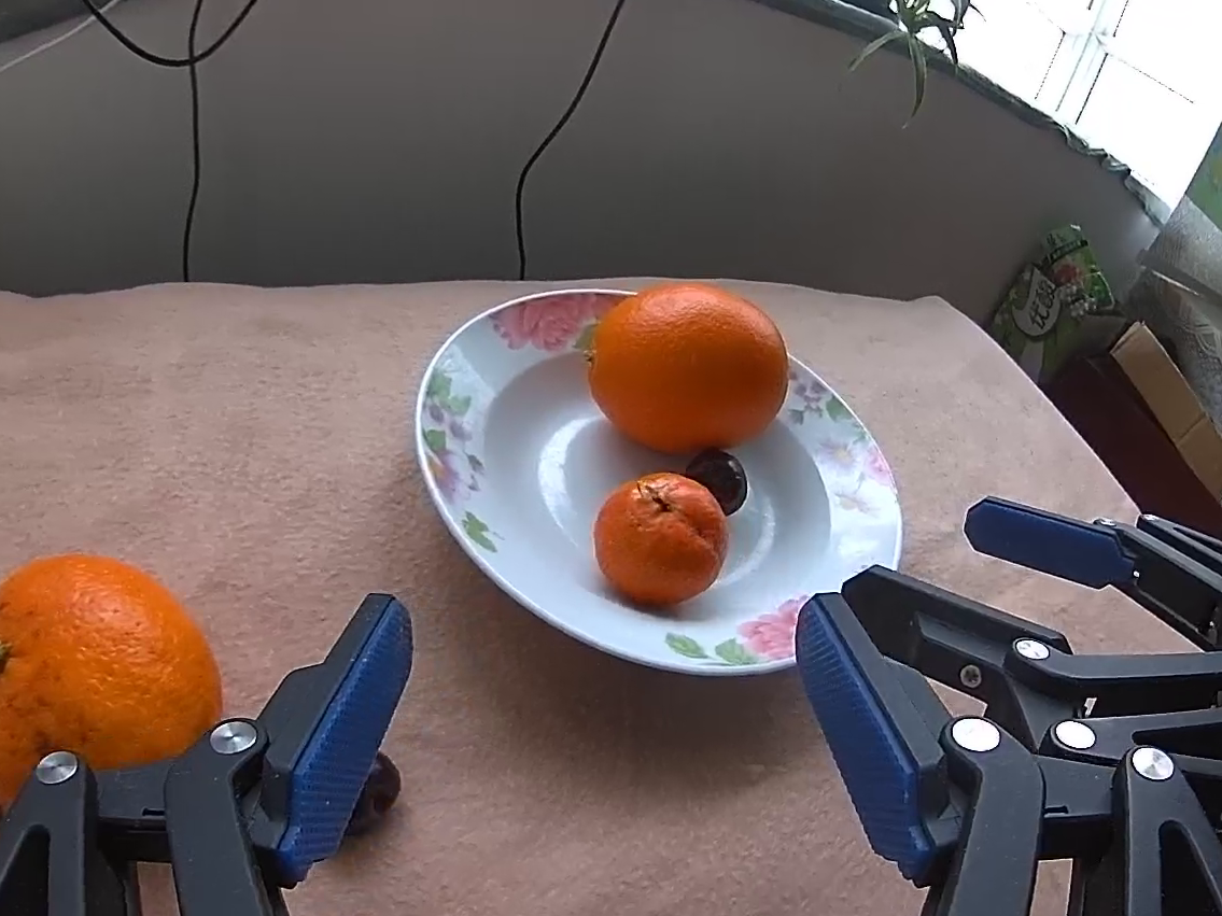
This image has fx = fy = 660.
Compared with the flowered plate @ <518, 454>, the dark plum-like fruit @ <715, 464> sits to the right in the photo.
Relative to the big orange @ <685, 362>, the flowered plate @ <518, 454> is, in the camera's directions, 5.7 centimetres to the left, 3.1 centimetres down and 1.1 centimetres forward.
